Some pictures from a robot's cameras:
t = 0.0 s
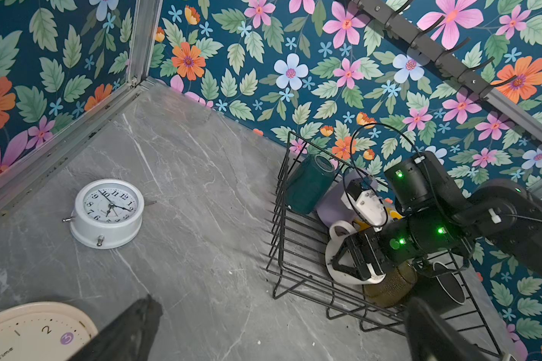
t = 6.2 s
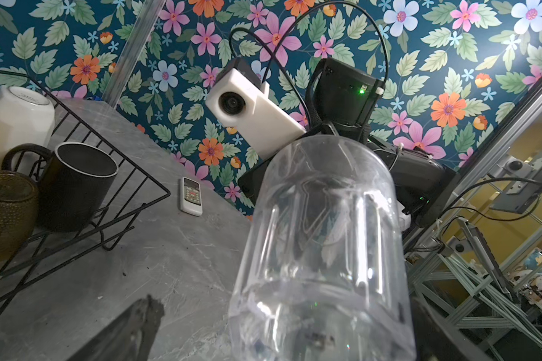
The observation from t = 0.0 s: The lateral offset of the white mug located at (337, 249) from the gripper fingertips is four inches to the right.
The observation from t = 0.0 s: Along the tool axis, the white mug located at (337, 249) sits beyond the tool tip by twelve inches.
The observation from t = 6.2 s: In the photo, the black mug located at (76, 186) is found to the left of the gripper.
